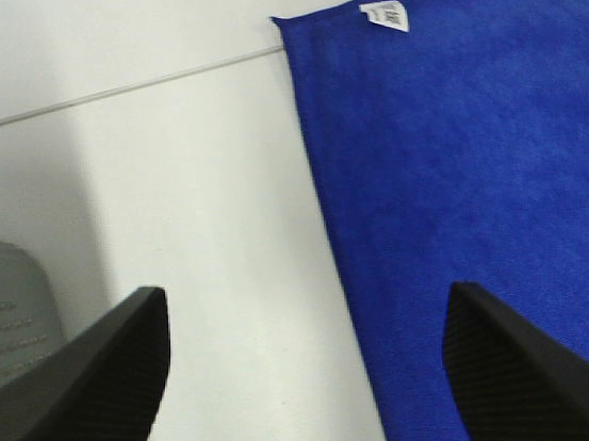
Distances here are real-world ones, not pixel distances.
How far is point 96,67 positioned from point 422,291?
0.839ft

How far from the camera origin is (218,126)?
34.1cm

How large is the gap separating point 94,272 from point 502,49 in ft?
0.974

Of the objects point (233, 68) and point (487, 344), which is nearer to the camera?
point (487, 344)

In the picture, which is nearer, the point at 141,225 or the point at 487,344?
the point at 487,344

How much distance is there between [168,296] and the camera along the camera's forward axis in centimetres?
33.7

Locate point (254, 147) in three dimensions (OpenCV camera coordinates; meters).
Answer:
(-0.026, -0.047, 0.339)

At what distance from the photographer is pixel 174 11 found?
346 millimetres

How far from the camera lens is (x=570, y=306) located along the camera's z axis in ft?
1.058

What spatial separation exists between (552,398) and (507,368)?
1.5cm

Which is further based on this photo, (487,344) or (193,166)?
(193,166)

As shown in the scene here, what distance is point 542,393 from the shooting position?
0.079 metres

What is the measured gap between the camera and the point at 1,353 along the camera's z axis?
10.37 inches

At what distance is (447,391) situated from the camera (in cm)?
32.4

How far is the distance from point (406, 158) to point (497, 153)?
0.057 m

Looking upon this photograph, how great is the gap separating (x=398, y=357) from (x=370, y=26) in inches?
8.31

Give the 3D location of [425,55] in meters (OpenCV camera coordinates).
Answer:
(0.085, -0.107, 0.334)

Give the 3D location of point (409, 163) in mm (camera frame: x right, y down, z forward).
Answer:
(74, -36, 333)

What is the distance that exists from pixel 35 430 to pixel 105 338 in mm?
26

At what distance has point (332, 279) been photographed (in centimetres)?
33.2

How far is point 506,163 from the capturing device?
32.9cm
